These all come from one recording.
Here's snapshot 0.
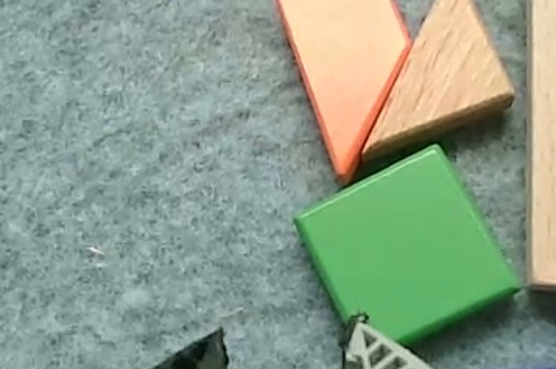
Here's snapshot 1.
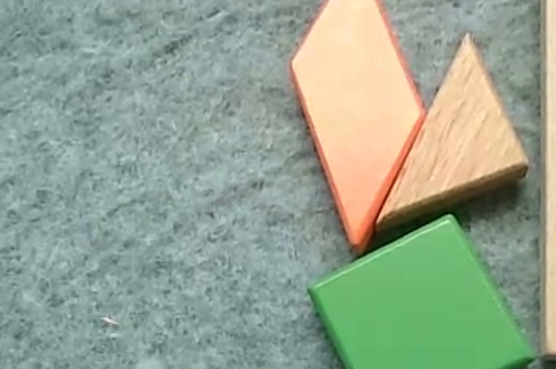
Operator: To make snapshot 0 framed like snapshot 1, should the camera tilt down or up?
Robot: up
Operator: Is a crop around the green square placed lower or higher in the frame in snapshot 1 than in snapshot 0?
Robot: lower
